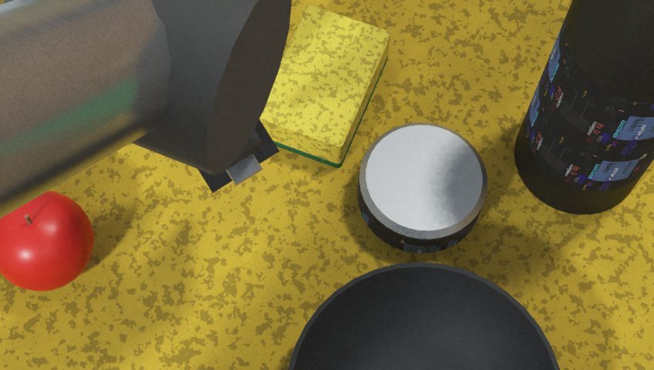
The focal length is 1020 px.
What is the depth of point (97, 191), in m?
0.697
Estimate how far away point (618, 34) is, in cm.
51.7
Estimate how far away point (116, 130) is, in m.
0.314
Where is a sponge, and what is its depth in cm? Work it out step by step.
Location: (325, 85)
Endpoints: (299, 154), (349, 17)
Size in pixels = √((349 - 299)² + (154 - 17)²) = 146 px
Real size ≈ 10.4 cm
Distance = focal length × real size / size in pixels = 1020 × 10.4 / 146 = 72.7 cm
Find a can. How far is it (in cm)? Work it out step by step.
Location: (421, 187)
Endpoints: (409, 251), (434, 124)
Size in pixels = √((434 - 409)² + (251 - 124)²) = 129 px
Real size ≈ 8.7 cm
Distance = focal length × real size / size in pixels = 1020 × 8.7 / 129 = 68.8 cm
